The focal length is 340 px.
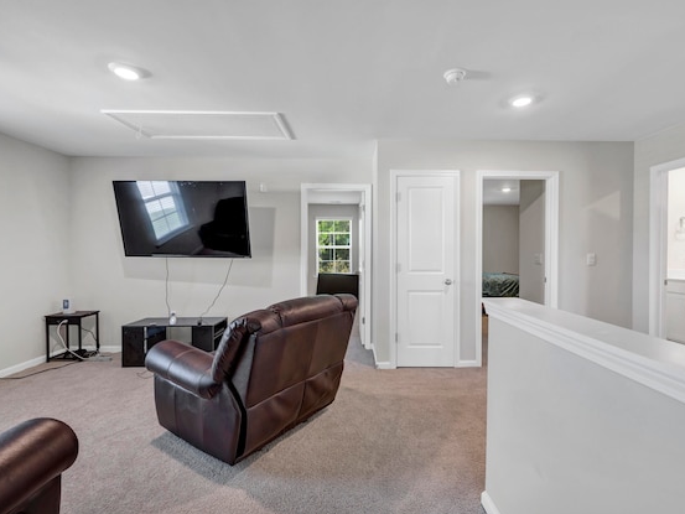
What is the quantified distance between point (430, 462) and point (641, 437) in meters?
1.37

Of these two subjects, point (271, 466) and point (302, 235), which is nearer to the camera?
point (271, 466)

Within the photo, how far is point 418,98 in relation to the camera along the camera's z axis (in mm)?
2519

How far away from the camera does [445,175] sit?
3439mm

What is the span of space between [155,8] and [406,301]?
9.52ft

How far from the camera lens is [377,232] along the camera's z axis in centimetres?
353

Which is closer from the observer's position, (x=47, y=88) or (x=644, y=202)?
(x=47, y=88)

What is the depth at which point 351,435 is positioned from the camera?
2.22 meters

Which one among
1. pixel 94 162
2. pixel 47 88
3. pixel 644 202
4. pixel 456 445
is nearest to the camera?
pixel 456 445

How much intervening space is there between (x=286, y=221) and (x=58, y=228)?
2.59 meters

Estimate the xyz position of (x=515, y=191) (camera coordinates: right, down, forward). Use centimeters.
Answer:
(347, -131, 658)

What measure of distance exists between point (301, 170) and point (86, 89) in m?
2.18

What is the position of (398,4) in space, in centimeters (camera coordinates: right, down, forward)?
(26, -118, 157)

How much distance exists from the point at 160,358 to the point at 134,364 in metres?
1.98

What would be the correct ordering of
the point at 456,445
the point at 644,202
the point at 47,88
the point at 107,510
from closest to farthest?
the point at 107,510 → the point at 456,445 → the point at 47,88 → the point at 644,202

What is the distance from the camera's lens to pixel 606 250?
3378 mm

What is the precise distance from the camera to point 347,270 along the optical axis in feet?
25.3

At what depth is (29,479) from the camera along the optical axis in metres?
0.86

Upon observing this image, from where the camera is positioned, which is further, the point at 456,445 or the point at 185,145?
the point at 185,145

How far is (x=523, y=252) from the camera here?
4339 millimetres

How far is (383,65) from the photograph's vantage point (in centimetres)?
208

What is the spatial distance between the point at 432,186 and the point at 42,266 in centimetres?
432

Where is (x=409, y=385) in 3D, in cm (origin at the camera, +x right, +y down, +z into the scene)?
(61, 115, 301)
